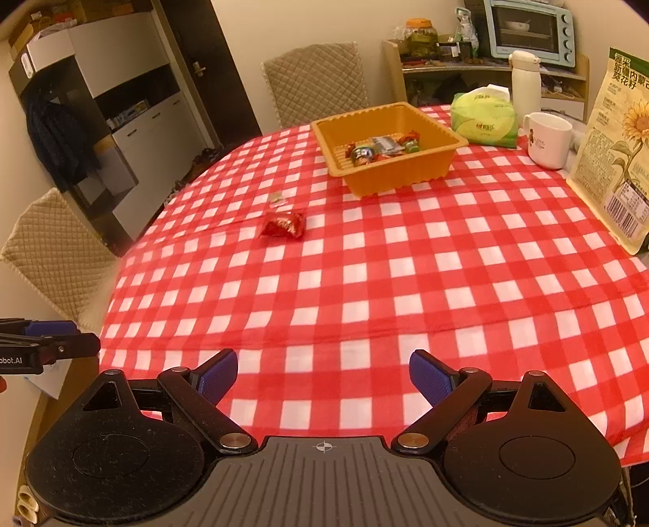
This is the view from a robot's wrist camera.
**Question:** Someone behind the camera is looking at the white mug. Which way should they turn their head to see the red snack packet @ [280, 223], left or right?
A. right
B. left
**Answer:** B

**Question:** In a right-to-left scan of the image, is the white mug met after or before the midpoint?
A. before
B. after
**Answer:** A

